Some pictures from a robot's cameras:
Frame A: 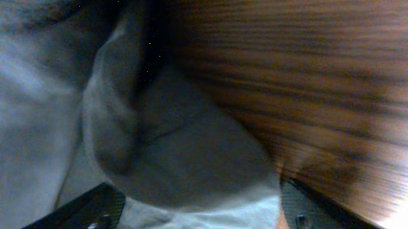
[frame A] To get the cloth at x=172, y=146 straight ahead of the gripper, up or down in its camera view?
up
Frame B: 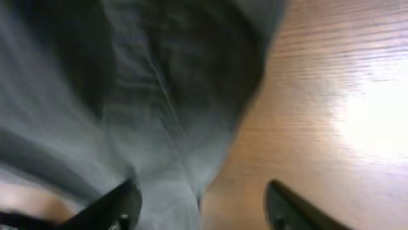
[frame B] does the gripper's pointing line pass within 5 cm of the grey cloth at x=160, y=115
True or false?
true
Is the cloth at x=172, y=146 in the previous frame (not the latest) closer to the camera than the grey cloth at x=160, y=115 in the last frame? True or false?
true
